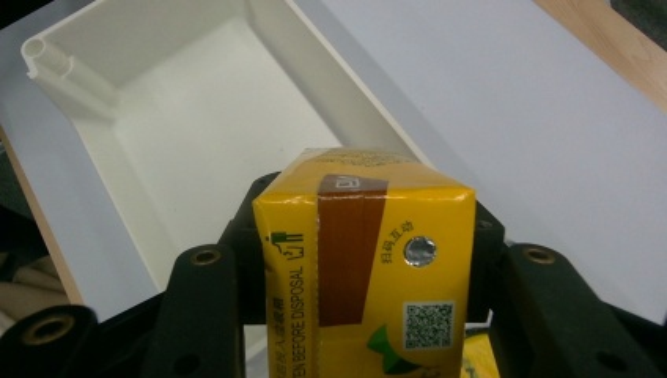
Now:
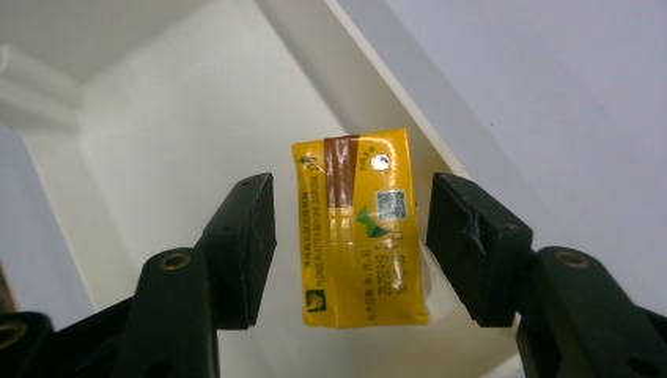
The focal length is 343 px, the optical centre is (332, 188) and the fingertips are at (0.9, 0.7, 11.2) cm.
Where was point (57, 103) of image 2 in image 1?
[100, 100]
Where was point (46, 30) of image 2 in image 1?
[99, 45]
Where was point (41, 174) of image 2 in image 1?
[91, 152]
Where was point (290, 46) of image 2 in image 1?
[279, 60]
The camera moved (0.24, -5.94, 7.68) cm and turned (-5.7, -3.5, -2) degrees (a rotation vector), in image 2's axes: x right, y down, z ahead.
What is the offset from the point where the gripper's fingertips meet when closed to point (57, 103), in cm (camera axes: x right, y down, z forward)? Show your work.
In image 1: (100, 100)
Lens distortion: small
Corrected for the turn = (100, 100) rotated by (5.7, 3.5, 2) degrees = (126, 59)
Parallax in x = 126 - 57 = 69 px
Pixels from centre = 126 - 332 = -206 px
Depth = (focal length * move right - pixels from centre * move ahead) / parallax = (343 * 0.24 - (-206) * 7.68) / 69 = (82.32 - (-1582.08)) / 69 = 1664.4 / 69 = 24.1 cm
Right of the camera: about -19.6 cm
Down from the camera: about -6.1 cm
From the fingertips = (right, down, depth) - fingertips = (-19.6, -6.1, 24.1) - (0.9, 0.7, 11.2) = (-20.5, -6.8, 12.9) cm
Between the fingers? no
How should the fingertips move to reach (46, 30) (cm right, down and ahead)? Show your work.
In image 1: (99, 45)
Lens distortion: small
Corrected for the turn = (99, 45) rotated by (5.7, 3.5, 2) degrees = (124, 2)
Parallax in x = 124 - 46 = 78 px
Pixels from centre = 124 - 332 = -208 px
Depth = (focal length * move right - pixels from centre * move ahead) / parallax = (343 * 0.24 - (-208) * 7.68) / 78 = (82.32 - (-1597.44)) / 78 = 1679.76 / 78 = 21.5 cm
Right of the camera: about -18.1 cm
Down from the camera: about -10.0 cm
From the fingertips = (right, down, depth) - fingertips = (-18.1, -10.0, 21.5) - (0.9, 0.7, 11.2) = (-19.0, -10.7, 10.3) cm
Between the fingers? no
